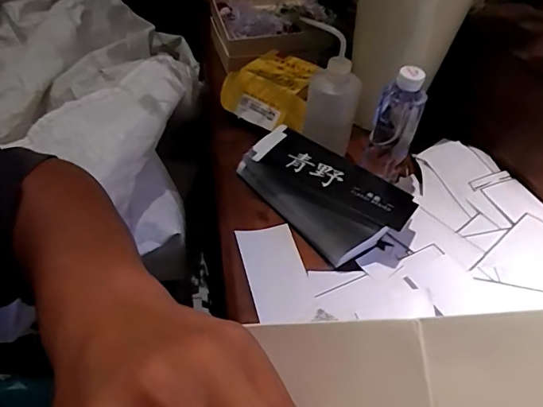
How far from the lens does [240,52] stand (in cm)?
82.9

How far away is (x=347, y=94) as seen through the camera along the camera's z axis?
2.062 feet

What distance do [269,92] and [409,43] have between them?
21.5 cm

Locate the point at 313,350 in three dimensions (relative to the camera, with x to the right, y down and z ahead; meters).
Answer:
(0.019, 0.068, 0.214)

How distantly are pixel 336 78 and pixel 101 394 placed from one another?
1.764 feet

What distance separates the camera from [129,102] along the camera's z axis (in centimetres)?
60.4

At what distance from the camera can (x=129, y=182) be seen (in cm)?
55.8

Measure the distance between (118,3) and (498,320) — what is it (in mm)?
761

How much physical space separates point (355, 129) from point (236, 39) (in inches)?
11.08

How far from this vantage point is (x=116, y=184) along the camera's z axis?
0.531 metres

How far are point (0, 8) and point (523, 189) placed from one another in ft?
2.829

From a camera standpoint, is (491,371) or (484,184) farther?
(484,184)

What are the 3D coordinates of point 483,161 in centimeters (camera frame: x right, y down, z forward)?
(31.7, -6.3, 71.0)

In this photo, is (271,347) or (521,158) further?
(521,158)

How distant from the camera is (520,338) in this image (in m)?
0.178

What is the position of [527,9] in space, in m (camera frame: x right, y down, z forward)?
(0.415, -0.315, 0.775)

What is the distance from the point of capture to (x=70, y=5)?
2.304 feet

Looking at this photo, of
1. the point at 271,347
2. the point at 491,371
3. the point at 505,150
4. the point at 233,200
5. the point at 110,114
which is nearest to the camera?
the point at 491,371

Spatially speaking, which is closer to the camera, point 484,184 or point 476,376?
point 476,376

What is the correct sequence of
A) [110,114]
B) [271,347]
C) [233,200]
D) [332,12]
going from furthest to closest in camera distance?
[332,12], [233,200], [110,114], [271,347]

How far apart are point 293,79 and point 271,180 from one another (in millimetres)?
196

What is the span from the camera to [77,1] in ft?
2.325

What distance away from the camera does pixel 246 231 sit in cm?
60.9
